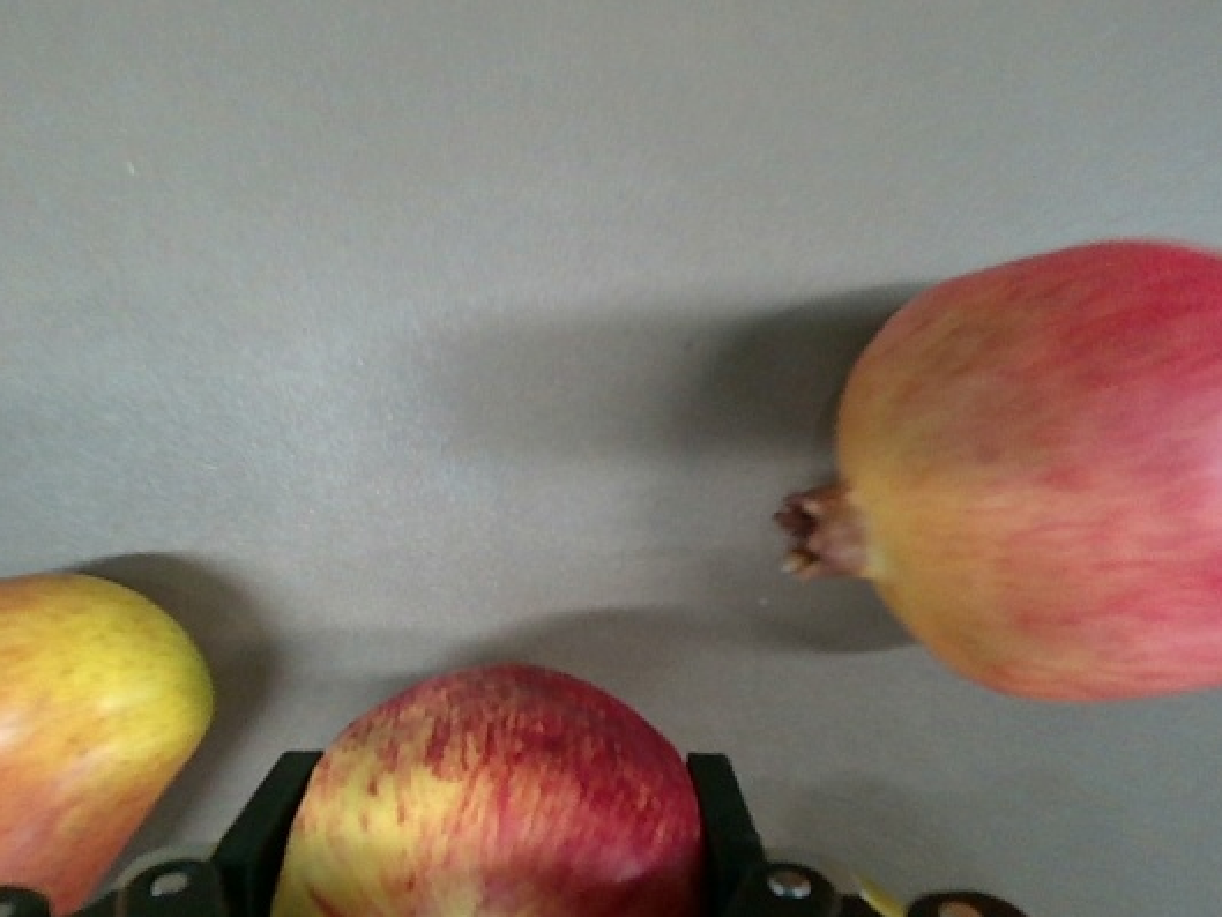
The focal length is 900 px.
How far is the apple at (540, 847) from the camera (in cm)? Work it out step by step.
True size ~ 5.9 cm
Edges: (287, 847), (701, 847)
Size in pixels = 701 - 287 = 414 px
Distance = focal length * true size / size in pixels = 900 * 5.9 / 414 = 12.8 cm
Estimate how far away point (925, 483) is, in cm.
13.0
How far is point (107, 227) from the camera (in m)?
0.190
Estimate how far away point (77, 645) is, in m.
0.158
